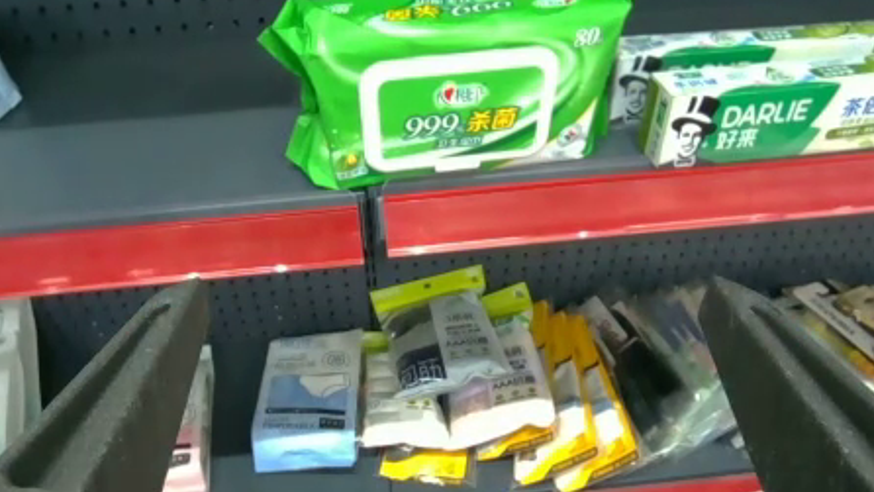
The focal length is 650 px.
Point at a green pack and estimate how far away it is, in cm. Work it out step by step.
Position in the image: (731, 114)
Opposite edges: (818, 61), (826, 149)
Size in pixels = √((826 − 818)² + (149 − 61)²) = 88 px
Physical size ≈ 5.7 cm
Depth = focal length × physical size / size in pixels = 650 × 5.7 / 88 = 42.1 cm
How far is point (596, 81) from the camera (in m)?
0.39
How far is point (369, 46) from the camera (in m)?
0.36
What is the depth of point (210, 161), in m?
0.46
